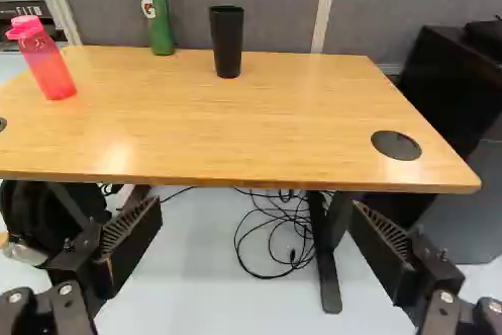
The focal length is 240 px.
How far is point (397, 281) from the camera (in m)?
0.12
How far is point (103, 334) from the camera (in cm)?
75.7
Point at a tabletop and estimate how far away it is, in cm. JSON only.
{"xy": [266, 126], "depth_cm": 51.0}
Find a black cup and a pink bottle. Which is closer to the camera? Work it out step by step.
Black cup: at (226, 39), depth ≈ 60.7 cm
Pink bottle: at (45, 60), depth ≈ 50.1 cm
Comparison: 50.1 < 60.7
Closer to the camera: pink bottle
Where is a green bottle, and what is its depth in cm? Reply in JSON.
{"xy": [157, 17], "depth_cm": 71.8}
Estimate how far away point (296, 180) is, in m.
0.40
